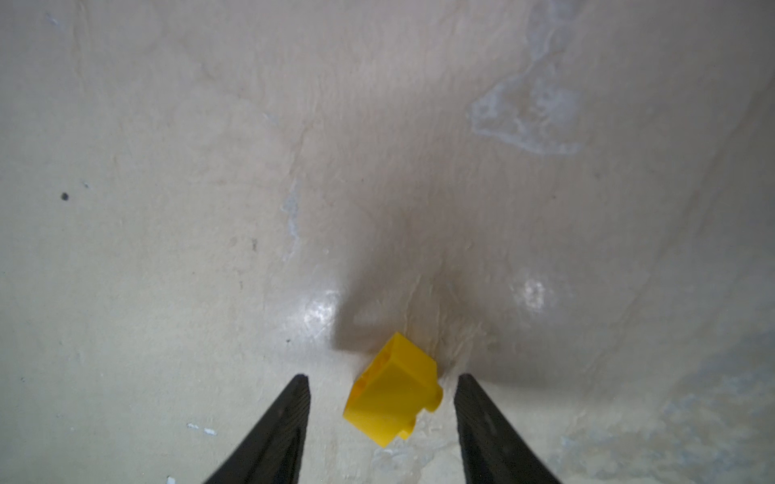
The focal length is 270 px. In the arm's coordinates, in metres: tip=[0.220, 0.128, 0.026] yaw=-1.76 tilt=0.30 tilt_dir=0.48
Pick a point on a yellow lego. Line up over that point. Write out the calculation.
Yellow lego: at (396, 387)
Where the gripper would land: (381, 389)
Gap right in the image: about 0.006 m
Gap up in the image: about 0.001 m
Image right, in the arm's axes = (cos(yaw), sin(yaw)) = (cos(-1.76), sin(-1.76)) = (-0.188, -0.982)
Image up, in the arm's axes = (-sin(yaw), cos(yaw)) = (0.982, -0.188)
Move = gap right * image right + gap up * image up = 0.006 * (-0.188, -0.982) + 0.001 * (0.982, -0.188) = (0.000, -0.006) m
New position = tip + move = (0.220, 0.128) + (0.000, -0.006) = (0.220, 0.122) m
Length of the move = sqrt(0.000^2 + (-0.006)^2) = 0.006 m
Lined up before moving (within 0.02 m)? 0.006 < 0.02, so yes
